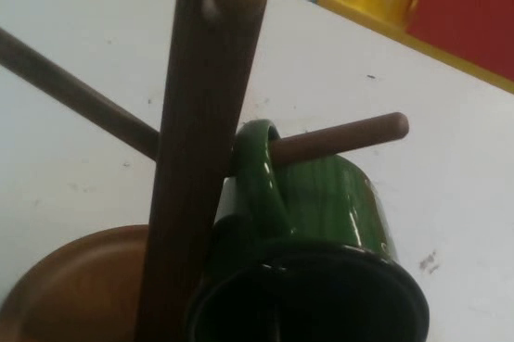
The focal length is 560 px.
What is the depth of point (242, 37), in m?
0.156
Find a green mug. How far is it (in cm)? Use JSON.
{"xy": [303, 249], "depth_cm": 18.8}
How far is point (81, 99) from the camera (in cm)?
17.9
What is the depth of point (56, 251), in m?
0.288
